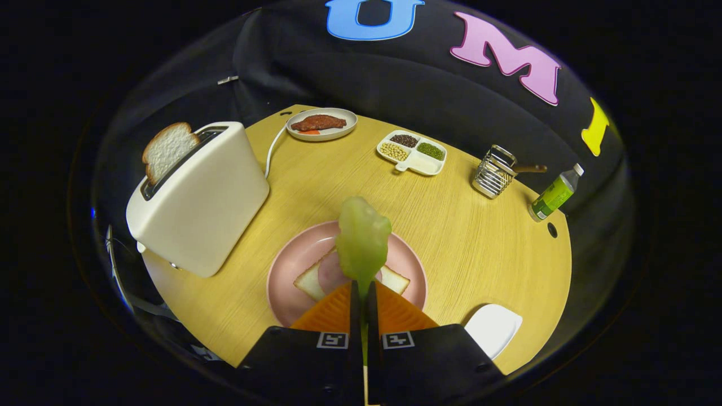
### I'd like the distance from the camera to pixel x=474, y=199.
Around 0.363m.

### i need the depth for pixel x=254, y=248
Around 0.256m.

### I'm wondering how far pixel x=254, y=248 is from pixel x=439, y=296.
Around 0.301m.

### How far into the scene is pixel x=223, y=195, counting from the camera?
Around 0.190m.

### How far away from the viewer does pixel x=321, y=119 sit?
Around 0.487m.

